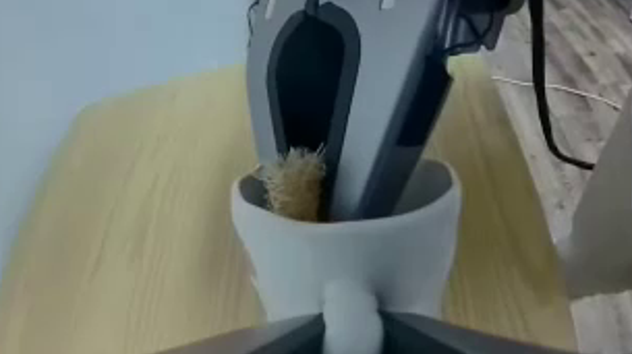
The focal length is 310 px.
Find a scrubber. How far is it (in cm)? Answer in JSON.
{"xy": [293, 181], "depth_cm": 11.0}
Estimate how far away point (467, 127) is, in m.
0.250
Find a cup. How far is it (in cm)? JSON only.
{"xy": [347, 234], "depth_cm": 10.7}
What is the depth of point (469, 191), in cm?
21.7
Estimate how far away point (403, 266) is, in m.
0.110
